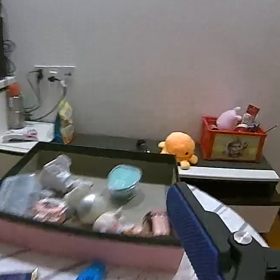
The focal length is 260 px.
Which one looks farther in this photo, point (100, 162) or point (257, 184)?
point (257, 184)

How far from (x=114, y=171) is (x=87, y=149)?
0.080m

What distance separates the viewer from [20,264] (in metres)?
0.285

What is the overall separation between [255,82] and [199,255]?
1.449 meters

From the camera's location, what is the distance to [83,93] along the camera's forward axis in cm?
141.9

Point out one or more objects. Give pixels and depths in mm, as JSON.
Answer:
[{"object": "doll", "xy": [110, 219], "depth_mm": 336}, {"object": "pink metal cup", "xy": [155, 223], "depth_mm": 336}, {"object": "box", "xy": [85, 244], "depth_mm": 298}]

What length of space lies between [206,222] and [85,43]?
136.8 cm

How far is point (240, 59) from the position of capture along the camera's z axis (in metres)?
1.312

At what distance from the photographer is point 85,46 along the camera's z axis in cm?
132.1

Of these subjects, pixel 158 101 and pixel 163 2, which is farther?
pixel 158 101

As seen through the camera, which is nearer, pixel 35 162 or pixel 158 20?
pixel 35 162

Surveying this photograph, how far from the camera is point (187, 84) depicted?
1375mm

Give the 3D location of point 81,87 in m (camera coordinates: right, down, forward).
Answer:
(-0.322, -0.287, 1.409)

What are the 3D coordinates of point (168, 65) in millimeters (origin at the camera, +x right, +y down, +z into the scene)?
(159, -382, 1342)

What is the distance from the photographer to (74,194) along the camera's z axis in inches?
14.89

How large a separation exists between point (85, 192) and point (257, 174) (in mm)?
1023

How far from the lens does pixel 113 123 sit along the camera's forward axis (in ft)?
4.849

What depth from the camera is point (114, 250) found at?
11.74 inches
